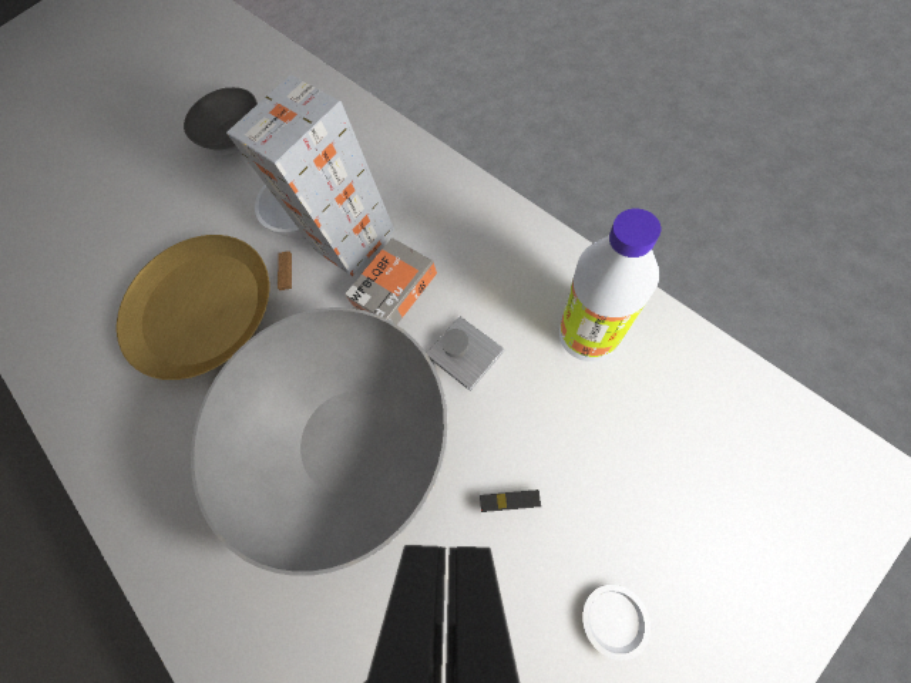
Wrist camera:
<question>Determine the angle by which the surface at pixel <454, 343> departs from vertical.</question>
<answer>90°.</answer>
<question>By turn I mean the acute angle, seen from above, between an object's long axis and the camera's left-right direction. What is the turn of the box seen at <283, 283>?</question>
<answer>82°.</answer>
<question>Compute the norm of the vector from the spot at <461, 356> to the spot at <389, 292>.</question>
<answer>10.5 cm.</answer>
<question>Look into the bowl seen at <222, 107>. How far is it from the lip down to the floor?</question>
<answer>2.9 cm.</answer>
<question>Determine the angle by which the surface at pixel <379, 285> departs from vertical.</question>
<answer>90°.</answer>
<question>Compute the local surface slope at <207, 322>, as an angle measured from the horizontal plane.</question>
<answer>0°.</answer>
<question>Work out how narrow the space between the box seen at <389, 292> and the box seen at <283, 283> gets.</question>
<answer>8.3 cm.</answer>
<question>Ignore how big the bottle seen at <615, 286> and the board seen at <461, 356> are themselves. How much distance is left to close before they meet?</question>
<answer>5.9 cm.</answer>
